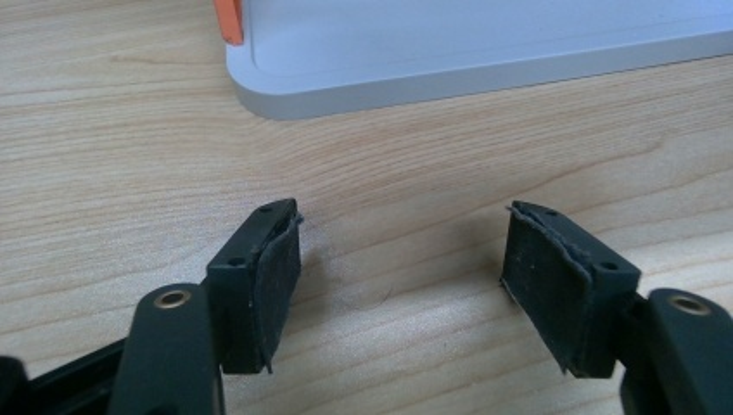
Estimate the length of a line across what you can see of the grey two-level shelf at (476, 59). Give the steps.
True size ≈ 18.4 cm
Edges: (227, 59), (692, 59)
Apparent size = 692 - 227 = 465 px
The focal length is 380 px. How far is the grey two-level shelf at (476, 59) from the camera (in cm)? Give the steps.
Depth = focal length · true size / apparent size = 380 · 18.4 / 465 = 15.0 cm
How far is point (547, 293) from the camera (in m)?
0.077
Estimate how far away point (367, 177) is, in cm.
12.4
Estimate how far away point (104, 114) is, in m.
0.138
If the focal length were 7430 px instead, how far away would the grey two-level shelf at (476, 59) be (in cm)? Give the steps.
Depth = focal length · true size / apparent size = 7430 · 18.4 / 465 = 294.0 cm
